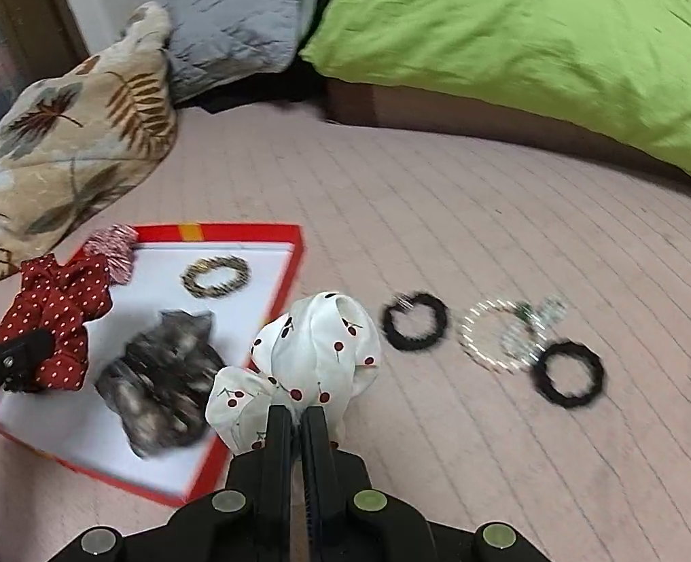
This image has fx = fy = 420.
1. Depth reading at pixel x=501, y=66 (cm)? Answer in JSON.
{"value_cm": 42.7}
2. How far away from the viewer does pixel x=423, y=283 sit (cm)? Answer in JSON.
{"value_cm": 35.6}
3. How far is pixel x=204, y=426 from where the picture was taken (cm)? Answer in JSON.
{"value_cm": 24.6}
